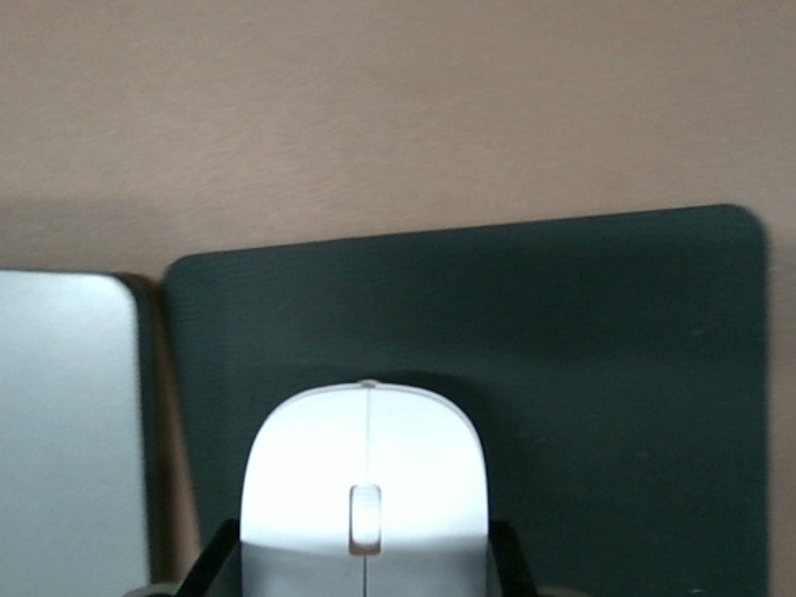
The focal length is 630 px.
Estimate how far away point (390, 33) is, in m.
0.162
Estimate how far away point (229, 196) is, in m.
0.172
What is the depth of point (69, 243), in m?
0.177
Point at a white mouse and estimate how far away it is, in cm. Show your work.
Pixel: (366, 491)
Edges: (242, 551), (486, 551)
Span in the image = 486 - 242 = 244 px
True span ≈ 5.6 cm
Depth = focal length * true span / span in the image = 630 * 5.6 / 244 = 14.5 cm
